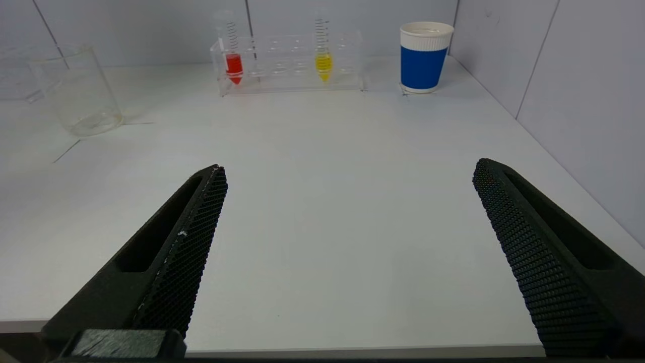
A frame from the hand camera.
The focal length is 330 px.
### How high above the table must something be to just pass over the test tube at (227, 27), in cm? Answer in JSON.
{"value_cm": 10.0}

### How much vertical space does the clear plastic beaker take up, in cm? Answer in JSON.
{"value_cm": 10.3}

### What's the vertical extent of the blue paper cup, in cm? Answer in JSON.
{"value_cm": 9.1}

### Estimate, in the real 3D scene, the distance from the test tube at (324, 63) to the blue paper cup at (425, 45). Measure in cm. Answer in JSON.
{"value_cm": 15.3}

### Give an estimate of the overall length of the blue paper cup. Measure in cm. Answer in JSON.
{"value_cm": 11.1}

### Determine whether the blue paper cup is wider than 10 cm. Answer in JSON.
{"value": false}

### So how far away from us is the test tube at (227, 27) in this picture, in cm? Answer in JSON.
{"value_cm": 51.6}

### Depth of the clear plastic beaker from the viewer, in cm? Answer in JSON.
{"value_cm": 41.4}

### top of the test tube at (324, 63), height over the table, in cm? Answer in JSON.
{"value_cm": 10.2}

